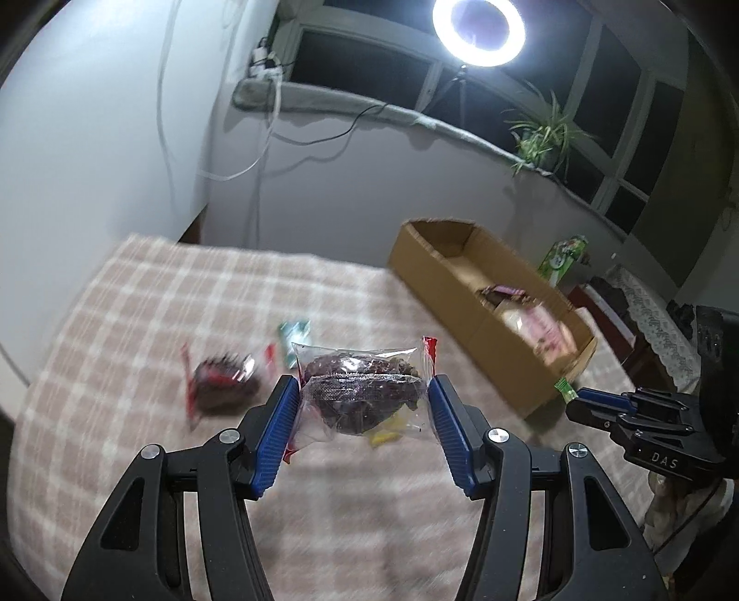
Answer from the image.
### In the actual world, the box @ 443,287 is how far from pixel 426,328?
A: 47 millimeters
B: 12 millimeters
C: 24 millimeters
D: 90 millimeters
A: 47 millimeters

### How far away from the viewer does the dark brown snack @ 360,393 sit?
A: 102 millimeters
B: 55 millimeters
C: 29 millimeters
A: 102 millimeters

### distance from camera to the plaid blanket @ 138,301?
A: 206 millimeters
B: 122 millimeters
A: 206 millimeters

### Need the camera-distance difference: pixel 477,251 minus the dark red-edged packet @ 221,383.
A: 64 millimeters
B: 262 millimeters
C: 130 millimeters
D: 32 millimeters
B: 262 millimeters

